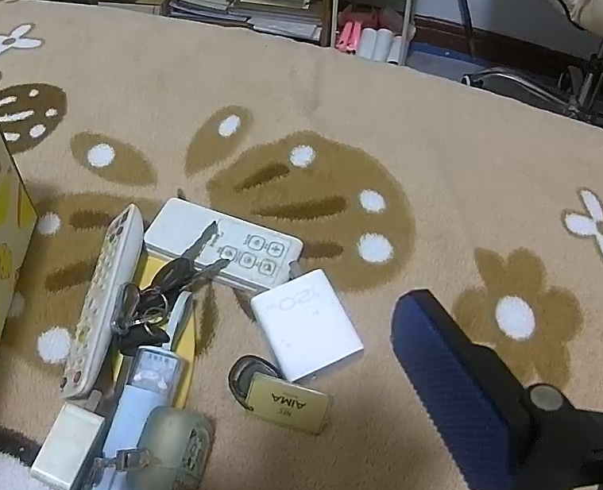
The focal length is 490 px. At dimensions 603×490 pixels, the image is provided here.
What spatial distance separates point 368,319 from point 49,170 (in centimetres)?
29.0

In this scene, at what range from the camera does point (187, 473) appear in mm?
231

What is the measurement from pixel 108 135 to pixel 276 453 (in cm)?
30.9

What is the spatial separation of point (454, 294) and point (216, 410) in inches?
7.06

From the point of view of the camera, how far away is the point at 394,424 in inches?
11.36

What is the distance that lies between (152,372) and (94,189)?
0.596ft

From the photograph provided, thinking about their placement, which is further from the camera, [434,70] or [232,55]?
[434,70]

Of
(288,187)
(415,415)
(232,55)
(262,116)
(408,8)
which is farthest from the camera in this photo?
(408,8)

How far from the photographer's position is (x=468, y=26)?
4.207ft

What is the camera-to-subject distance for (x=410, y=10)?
3.445 feet

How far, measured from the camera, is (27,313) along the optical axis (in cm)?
30.7

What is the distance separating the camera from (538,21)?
1220 millimetres

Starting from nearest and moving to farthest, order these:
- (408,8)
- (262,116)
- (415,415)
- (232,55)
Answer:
1. (415,415)
2. (262,116)
3. (232,55)
4. (408,8)

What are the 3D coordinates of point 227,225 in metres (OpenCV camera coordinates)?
(-0.054, -0.014, 0.355)

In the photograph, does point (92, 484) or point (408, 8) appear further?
point (408, 8)

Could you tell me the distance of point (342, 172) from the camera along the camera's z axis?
40.4cm

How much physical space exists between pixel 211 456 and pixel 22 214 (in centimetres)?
22.0

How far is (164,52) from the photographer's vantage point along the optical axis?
0.508 metres

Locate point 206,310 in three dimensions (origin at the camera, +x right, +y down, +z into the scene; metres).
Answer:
(-0.063, 0.046, 0.330)

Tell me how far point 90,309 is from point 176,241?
7.8cm

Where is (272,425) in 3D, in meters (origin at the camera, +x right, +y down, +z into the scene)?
(-0.013, 0.110, 0.285)

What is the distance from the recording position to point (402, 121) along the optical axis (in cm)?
46.3

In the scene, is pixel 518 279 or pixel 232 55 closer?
pixel 518 279
